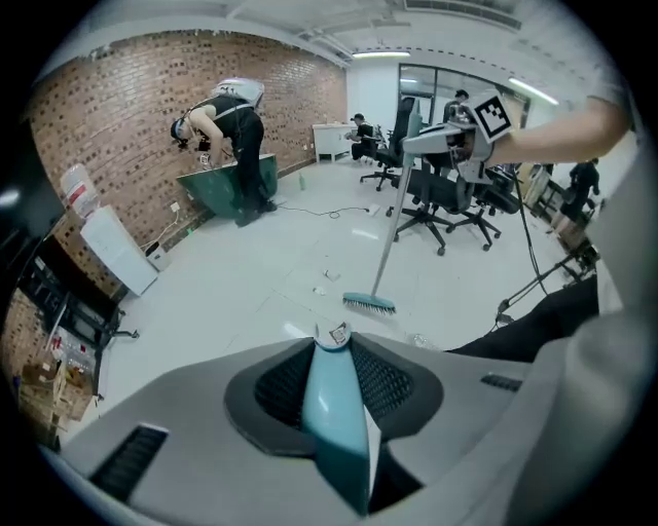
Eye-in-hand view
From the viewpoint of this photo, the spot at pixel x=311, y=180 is 228.8 cm away.
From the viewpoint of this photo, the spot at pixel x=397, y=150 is 149.8 cm away.
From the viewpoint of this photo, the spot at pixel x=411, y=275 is 96.6 cm away.
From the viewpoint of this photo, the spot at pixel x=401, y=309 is 81.0 cm away.
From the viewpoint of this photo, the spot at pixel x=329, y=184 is 211.5 cm away.
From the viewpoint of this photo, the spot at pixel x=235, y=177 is 127.3 cm away.
